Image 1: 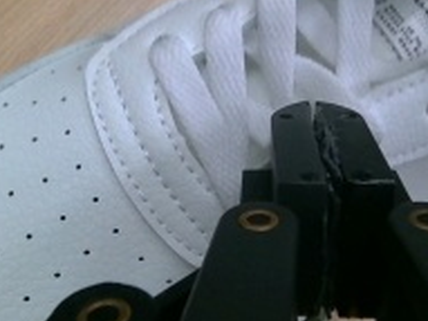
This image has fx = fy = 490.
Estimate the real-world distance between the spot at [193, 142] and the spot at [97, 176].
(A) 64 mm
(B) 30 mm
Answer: B
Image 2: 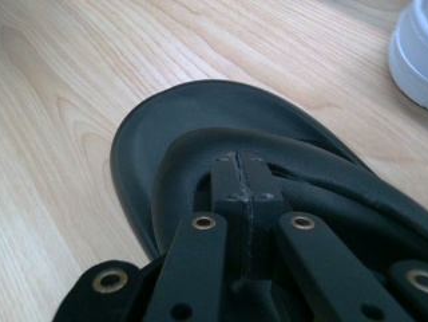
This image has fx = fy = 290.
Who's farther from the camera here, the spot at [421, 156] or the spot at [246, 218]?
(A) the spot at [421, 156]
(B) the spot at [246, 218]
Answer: A
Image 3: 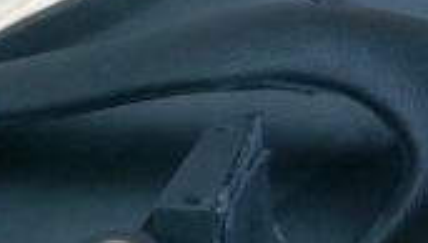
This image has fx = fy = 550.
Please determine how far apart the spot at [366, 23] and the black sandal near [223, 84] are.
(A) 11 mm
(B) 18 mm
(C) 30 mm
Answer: C
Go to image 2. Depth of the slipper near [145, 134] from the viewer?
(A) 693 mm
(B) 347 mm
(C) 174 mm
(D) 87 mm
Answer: C
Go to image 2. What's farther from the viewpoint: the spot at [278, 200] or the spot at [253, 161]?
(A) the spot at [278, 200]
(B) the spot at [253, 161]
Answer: B
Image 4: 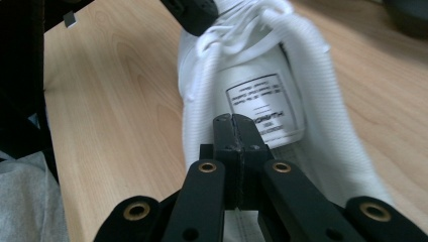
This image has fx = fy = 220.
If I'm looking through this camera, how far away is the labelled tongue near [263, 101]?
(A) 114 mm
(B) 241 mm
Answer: A
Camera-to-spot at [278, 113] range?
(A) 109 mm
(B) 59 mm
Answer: A
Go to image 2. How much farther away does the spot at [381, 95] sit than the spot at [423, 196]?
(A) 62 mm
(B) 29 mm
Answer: B
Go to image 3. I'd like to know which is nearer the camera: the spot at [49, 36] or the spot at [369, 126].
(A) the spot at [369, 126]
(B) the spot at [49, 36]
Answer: A
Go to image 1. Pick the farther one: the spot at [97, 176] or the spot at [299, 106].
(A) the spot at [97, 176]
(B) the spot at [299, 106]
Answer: A
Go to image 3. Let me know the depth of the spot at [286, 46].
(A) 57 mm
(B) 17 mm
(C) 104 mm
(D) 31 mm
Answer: C
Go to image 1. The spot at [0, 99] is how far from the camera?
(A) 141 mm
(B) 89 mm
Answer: A
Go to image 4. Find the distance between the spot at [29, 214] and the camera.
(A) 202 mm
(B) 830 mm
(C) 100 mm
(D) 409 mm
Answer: A
